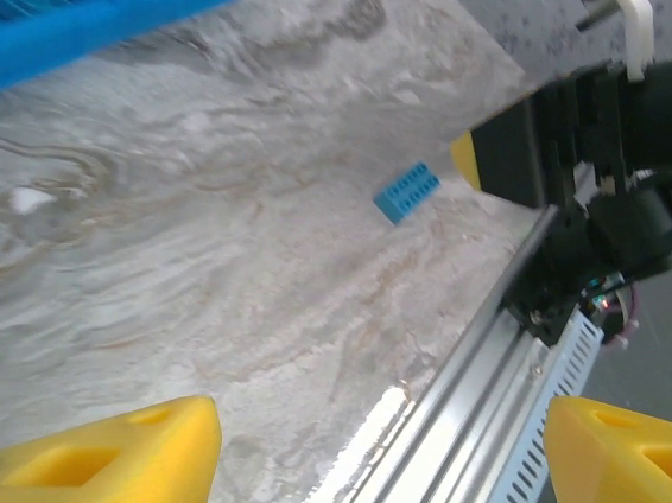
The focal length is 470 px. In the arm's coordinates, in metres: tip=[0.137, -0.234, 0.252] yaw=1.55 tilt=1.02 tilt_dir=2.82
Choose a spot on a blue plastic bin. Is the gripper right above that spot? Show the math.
Blue plastic bin: pixel (56, 12)
Going straight down, the gripper lands at: (208, 475)
Error right in the image ≈ -0.151 m
Error up in the image ≈ 0.263 m
Image right, in the arm's axes = (cos(yaw), sin(yaw)) = (cos(1.55), sin(1.55)) = (0.021, 1.000)
Image up, in the arm's axes = (-sin(yaw), cos(yaw)) = (-1.000, 0.021)
Move = error right * image right + error up * image up = -0.151 * (0.021, 1.000) + 0.263 * (-1.000, 0.021) = (-0.266, -0.145) m
Goal = tip + move = (0.137, -0.234) + (-0.266, -0.145) = (-0.129, -0.379) m
Length of the move = sqrt((-0.266)^2 + (-0.145)^2) = 0.303 m
Lined up (within 0.02 m)? 0.303 >= 0.02, so no
